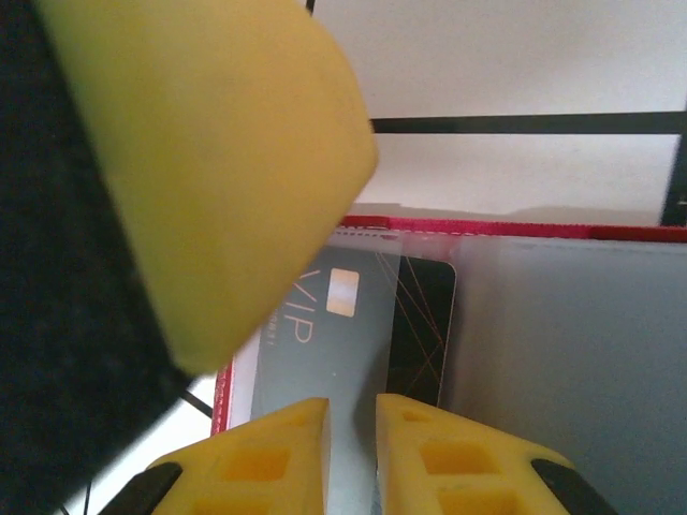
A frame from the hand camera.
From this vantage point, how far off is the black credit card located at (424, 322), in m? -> 0.098 meters
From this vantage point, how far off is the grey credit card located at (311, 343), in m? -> 0.117 meters
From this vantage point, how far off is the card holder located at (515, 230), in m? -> 0.087 meters
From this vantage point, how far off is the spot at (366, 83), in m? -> 0.115 meters
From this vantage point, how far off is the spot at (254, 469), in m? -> 0.072 meters
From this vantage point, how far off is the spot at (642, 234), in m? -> 0.074 meters
